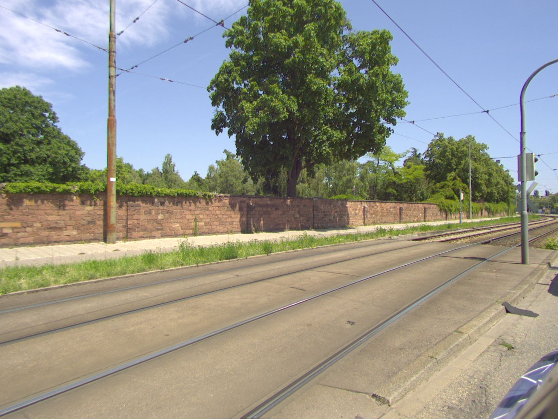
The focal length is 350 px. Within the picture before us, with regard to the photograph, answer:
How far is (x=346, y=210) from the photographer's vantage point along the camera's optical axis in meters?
26.8

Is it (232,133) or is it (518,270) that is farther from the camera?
(232,133)

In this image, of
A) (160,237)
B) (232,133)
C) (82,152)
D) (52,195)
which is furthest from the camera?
(82,152)

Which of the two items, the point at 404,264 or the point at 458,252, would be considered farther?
the point at 458,252

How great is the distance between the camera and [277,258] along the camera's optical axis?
10452mm

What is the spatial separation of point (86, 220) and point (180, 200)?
4.18m

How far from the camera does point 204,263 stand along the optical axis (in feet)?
29.5

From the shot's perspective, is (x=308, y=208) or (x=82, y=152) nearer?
(x=308, y=208)

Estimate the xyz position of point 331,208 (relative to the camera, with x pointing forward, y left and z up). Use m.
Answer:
(25.21, -3.73, 0.10)

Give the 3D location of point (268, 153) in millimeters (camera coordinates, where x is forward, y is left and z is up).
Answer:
(19492, 650, 3040)

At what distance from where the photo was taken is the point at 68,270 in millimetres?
7174

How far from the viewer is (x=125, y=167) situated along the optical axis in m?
75.6

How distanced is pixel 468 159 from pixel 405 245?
6285 centimetres

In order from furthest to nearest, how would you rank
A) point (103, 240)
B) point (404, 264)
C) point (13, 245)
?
point (103, 240)
point (13, 245)
point (404, 264)

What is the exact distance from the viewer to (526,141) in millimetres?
9911

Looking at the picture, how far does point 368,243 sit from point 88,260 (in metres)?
11.0

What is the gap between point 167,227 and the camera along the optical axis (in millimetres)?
15122

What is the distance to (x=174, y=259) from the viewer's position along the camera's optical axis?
29.1 ft

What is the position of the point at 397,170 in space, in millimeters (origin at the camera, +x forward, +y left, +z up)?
(70453, -23409, 7402)

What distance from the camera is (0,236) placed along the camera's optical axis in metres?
10.5

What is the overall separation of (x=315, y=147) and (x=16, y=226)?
1508 centimetres

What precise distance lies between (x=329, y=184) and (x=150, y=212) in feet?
174

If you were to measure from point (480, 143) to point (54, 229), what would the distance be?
87.0m
